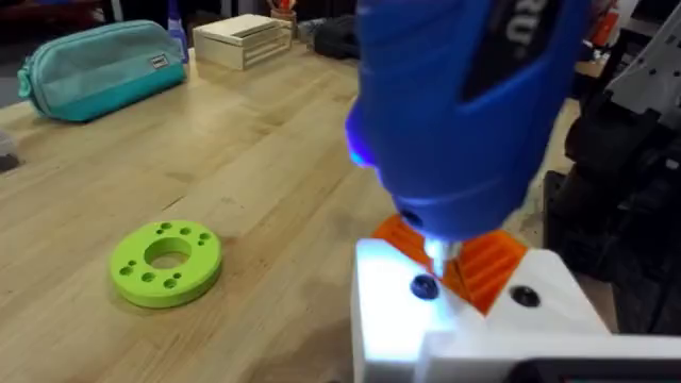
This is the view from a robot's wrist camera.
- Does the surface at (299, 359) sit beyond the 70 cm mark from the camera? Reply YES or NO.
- NO
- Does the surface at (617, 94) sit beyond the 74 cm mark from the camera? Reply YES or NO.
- NO
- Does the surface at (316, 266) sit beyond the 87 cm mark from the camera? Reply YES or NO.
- NO
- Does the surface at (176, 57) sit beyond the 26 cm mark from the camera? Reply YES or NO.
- YES
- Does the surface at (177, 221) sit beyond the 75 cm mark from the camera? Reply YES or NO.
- NO
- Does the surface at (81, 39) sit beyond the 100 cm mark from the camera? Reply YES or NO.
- NO
